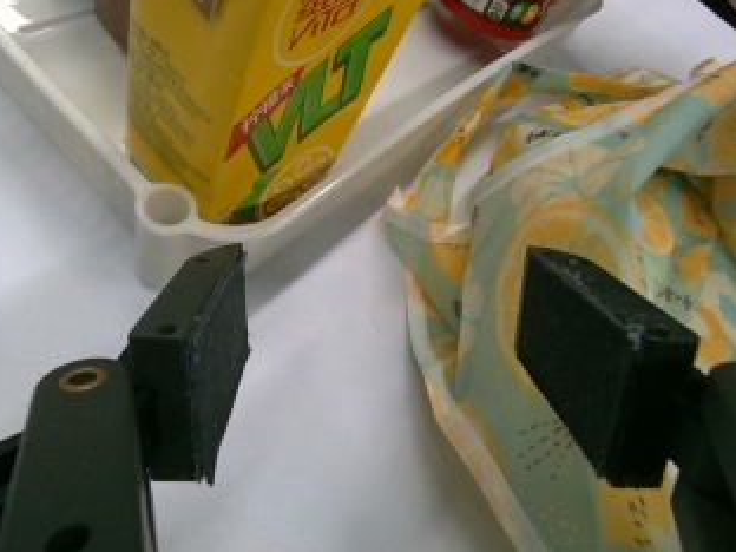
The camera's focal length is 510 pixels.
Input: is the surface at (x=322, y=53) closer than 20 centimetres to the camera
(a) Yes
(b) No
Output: a
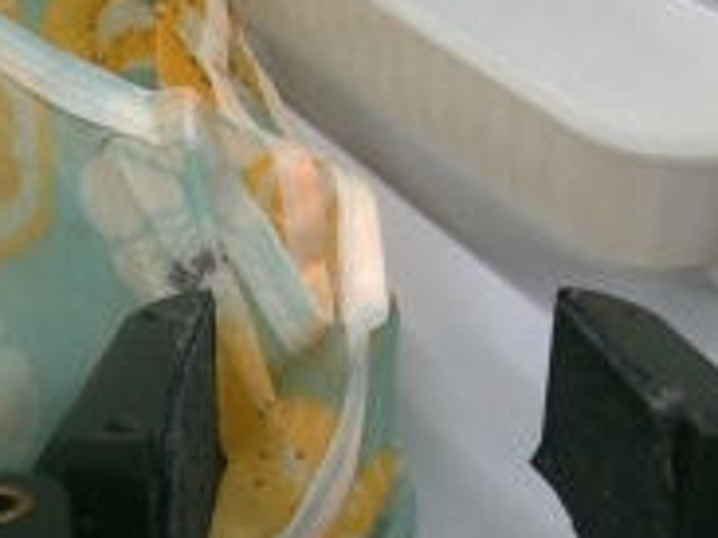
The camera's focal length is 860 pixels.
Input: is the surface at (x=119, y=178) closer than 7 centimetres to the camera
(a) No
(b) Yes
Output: a
